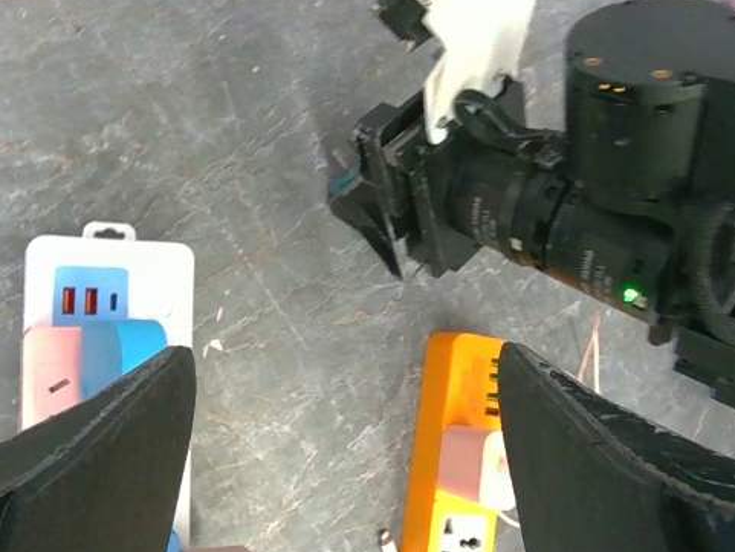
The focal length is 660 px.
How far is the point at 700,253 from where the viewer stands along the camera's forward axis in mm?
221

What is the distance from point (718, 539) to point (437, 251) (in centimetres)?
26.9

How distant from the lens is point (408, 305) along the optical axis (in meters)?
0.434

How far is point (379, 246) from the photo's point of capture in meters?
0.379

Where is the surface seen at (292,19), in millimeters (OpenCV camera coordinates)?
(-47, -159, 408)

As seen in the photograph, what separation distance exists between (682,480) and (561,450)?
28 mm

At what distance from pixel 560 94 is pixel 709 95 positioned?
0.332 meters

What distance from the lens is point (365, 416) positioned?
413 millimetres

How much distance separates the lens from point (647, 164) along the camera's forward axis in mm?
218

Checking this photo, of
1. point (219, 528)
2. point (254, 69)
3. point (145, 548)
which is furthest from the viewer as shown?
point (254, 69)

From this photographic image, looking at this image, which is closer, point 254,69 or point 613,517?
point 613,517

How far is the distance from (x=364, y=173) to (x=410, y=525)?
0.227 m

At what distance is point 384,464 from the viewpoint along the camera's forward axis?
41.7 cm

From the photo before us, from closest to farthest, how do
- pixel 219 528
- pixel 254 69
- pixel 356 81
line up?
1. pixel 219 528
2. pixel 254 69
3. pixel 356 81

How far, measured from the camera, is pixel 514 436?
0.132 m

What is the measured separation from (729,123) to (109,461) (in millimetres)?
192

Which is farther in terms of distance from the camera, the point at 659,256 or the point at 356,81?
the point at 356,81

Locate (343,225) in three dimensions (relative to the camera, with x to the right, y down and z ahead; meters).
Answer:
(-0.016, -0.032, 0.414)

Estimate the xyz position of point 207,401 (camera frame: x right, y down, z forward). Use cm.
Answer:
(-9.0, 7.0, 36.6)

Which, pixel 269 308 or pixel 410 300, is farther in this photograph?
pixel 410 300

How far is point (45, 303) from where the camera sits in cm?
30.4

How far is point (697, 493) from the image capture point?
0.071 metres

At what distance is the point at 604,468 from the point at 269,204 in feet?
1.068
